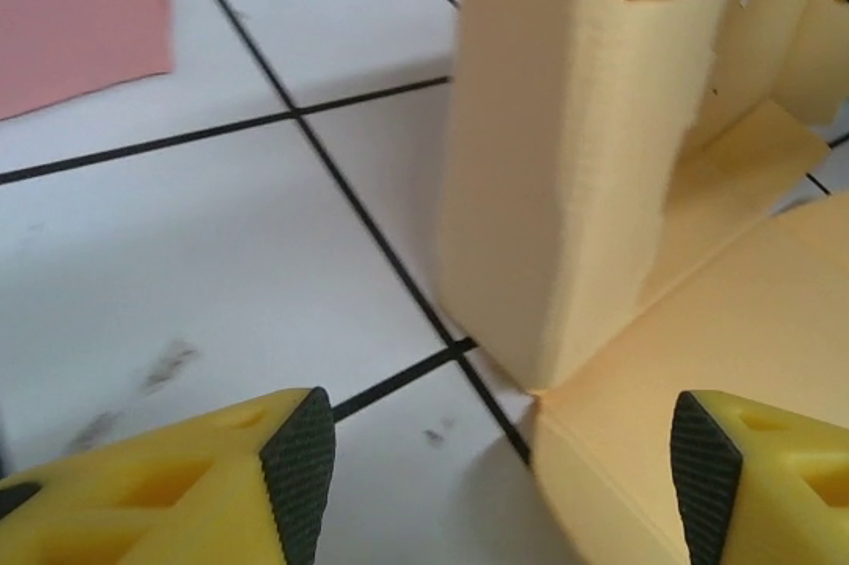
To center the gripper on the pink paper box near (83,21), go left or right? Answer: left
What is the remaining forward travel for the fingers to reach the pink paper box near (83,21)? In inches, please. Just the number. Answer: 4.3
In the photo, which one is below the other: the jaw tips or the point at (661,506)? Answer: the point at (661,506)
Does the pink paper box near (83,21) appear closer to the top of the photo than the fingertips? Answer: yes
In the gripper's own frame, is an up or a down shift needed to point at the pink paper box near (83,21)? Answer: up
